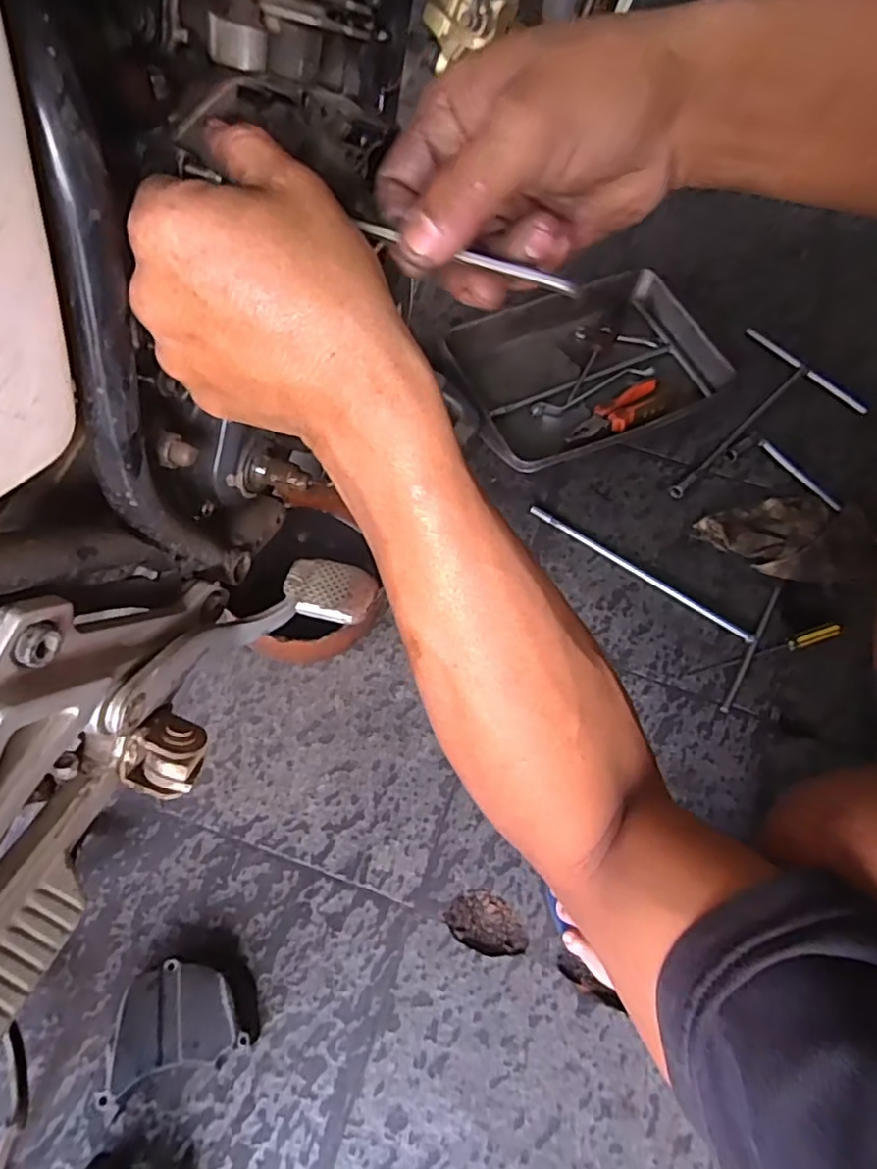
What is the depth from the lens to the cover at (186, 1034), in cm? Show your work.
Edges: (95, 1096), (257, 1010)
Actual span across the view: about 15.5 cm
Span in pixels = sqrt((257 - 95)^2 + (1096 - 1010)^2) = 183 px
Focal length: about 620 px
Depth = focal length * actual span / span in pixels = 620 * 15.5 / 183 = 52.5 cm
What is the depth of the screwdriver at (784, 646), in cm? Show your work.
Edges: (688, 675), (840, 625)
Actual span across the view: about 17.8 cm
Span in pixels = sqrt((840 - 688)^2 + (675 - 625)^2) = 160 px
Depth = focal length * actual span / span in pixels = 620 * 17.8 / 160 = 69.0 cm
